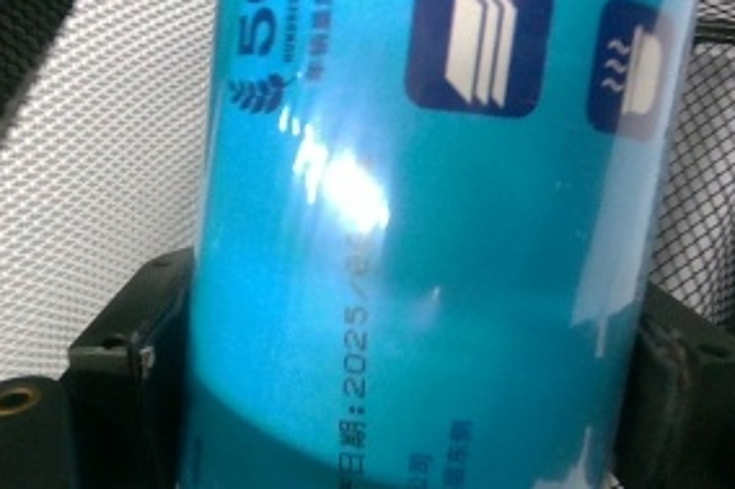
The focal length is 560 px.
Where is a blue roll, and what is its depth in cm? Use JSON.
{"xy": [425, 275], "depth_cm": 6.1}
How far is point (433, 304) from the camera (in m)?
0.061
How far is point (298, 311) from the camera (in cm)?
6.4
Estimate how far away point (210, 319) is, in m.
0.070
